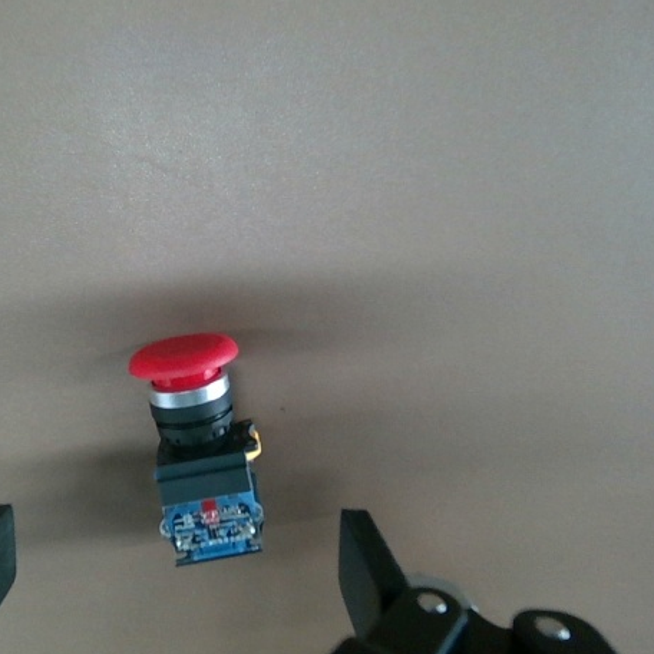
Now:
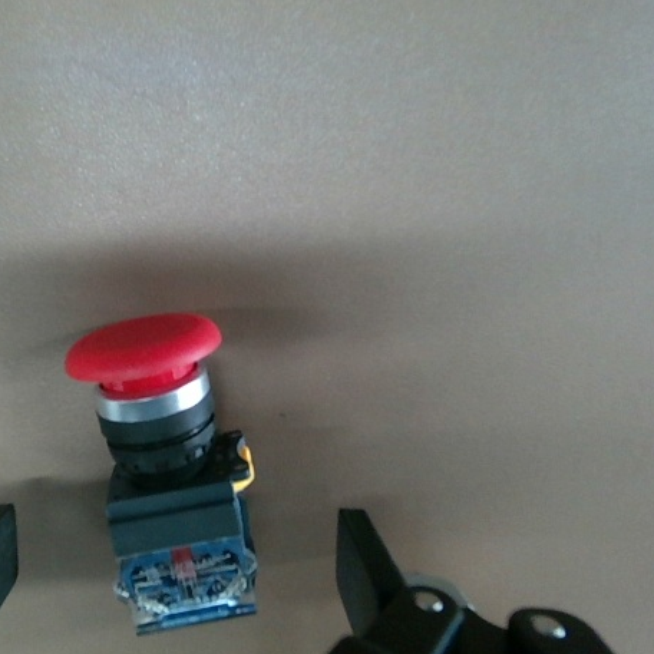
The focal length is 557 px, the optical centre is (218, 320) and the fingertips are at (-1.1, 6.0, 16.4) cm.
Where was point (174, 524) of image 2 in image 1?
[203, 483]
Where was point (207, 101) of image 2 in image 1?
[228, 182]
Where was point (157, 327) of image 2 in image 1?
[193, 342]
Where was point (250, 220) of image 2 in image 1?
[259, 265]
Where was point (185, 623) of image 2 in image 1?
[211, 557]
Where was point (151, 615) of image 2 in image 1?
[186, 551]
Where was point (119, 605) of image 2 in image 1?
[165, 544]
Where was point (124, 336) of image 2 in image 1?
[169, 348]
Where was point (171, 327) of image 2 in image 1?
[204, 342]
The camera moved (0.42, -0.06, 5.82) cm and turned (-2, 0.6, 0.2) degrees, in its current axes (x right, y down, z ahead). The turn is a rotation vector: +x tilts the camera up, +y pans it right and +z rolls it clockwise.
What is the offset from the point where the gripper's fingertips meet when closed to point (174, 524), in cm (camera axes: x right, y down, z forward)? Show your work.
Same point in image 1: (203, 483)
Lens distortion: small
Corrected for the turn = (203, 483) rotated by (2, -0.6, -0.2) degrees = (198, 462)
Disparity in y = 462 - 524 = -62 px
Pixels from centre = 462 - 320 = 142 px
Depth = (focal length · move down - pixels from centre · move ahead) / disparity = (557 · (-0.06) - 142 · 5.82) / (-62) = (-33.42 - 826.44) / (-62) = -859.86 / (-62) = 13.9 cm
Right of the camera = (x - centre x) · depth / focal length = (174 - 218) · 13.9 / 557 = -1.1 cm
Down from the camera = (y - centre y) · depth / focal length = (524 - 320) · 13.9 / 557 = 5.1 cm
Offset = (right, down, depth) - fingertips = (-1.1, 5.1, 13.9) - (-1.1, 6.0, 16.4) = (0.0, -0.9, -2.5) cm
Would the fingertips close on that exact spot? maybe
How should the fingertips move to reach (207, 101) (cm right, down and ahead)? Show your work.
Same point in image 1: (228, 182)
Lens distortion: small
Corrected for the turn = (228, 182) rotated by (2, -0.6, -0.2) degrees = (222, 161)
Disparity in y = 161 - 101 = 60 px
Pixels from centre = 161 - 320 = -159 px
Depth = (focal length · move down - pixels from centre · move ahead) / disparity = (557 · (-0.06) - (-159) · 5.82) / 60 = (-33.42 - (-925.38)) / 60 = 891.96 / 60 = 14.9 cm
Right of the camera = (x - centre x) · depth / focal length = (207 - 218) · 14.9 / 557 = -0.3 cm
Down from the camera = (y - centre y) · depth / focal length = (101 - 320) · 14.9 / 557 = -5.9 cm
Offset = (right, down, depth) - fingertips = (-0.3, -5.9, 14.9) - (-1.1, 6.0, 16.4) = (0.8, -11.9, -1.5) cm
Would the fingertips close on that exact spot? no
